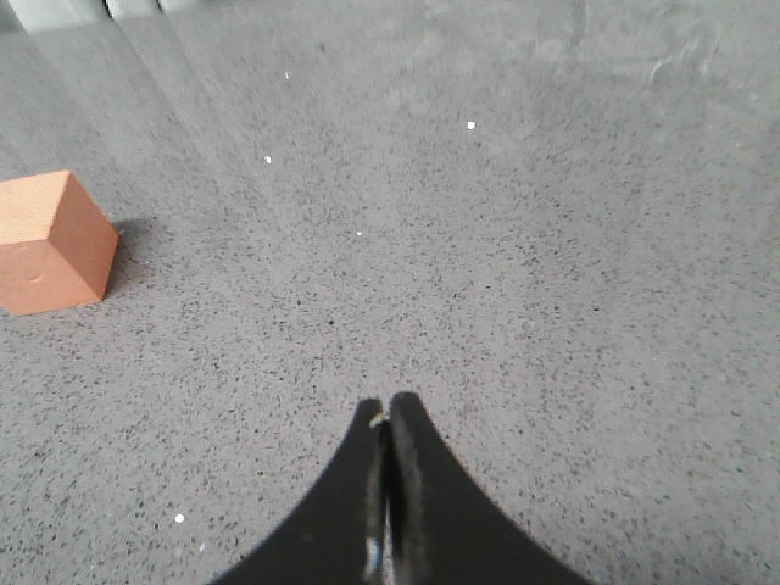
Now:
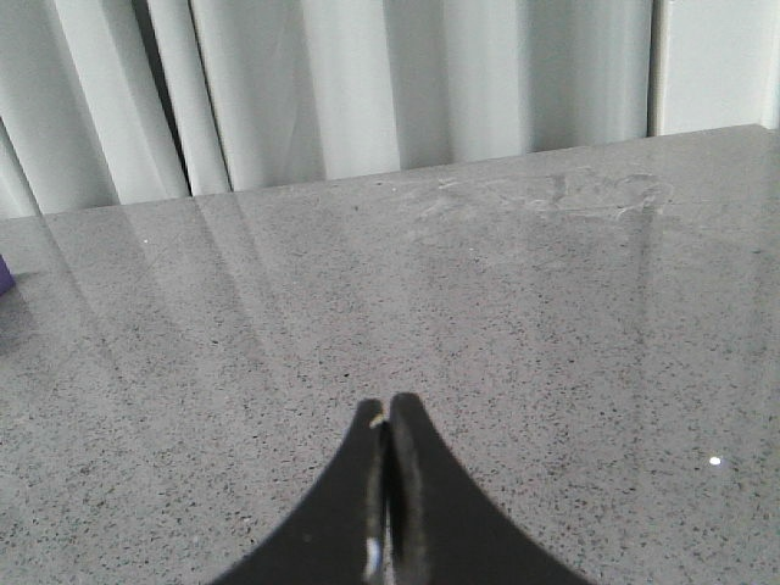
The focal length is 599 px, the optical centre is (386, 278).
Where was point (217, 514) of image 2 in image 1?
[199, 520]
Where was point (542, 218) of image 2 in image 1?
[558, 75]
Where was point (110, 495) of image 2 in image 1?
[73, 489]
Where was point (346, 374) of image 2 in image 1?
[331, 321]
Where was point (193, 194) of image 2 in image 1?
[112, 16]
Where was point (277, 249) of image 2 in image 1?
[229, 116]
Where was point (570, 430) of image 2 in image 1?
[595, 413]
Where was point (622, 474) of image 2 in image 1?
[654, 478]
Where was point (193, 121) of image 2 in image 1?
out of view
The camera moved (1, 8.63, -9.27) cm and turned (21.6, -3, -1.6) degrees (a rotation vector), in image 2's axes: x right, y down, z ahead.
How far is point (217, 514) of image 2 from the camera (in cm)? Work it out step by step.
Same point in image 1: (199, 520)
Lens distortion: small
Without the rotation = (199, 520) rotated by (-21.6, 3, 1.6) degrees = (175, 833)
Disparity in y = 833 - 514 = 319 px
Pixels from centre = 833 - 278 = 555 px
Depth = (focal length × move down - pixels from centre × move ahead) / disparity = (599 × 8.63 - 555 × (-9.27)) / 319 = (5169.37 - (-5144.85)) / 319 = 10314.22 / 319 = 32.3 cm
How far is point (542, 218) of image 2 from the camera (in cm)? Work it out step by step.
Same point in image 1: (558, 75)
Lens distortion: small
Without the rotation = (558, 75) rotated by (-21.6, 3, 1.6) degrees = (585, 312)
Disparity in y = 312 - 218 = 94 px
Pixels from centre = 312 - 278 = 34 px
Depth = (focal length × move down - pixels from centre × move ahead) / disparity = (599 × 8.63 - 34 × (-9.27)) / 94 = (5169.37 - (-315.18)) / 94 = 5484.55 / 94 = 58.3 cm
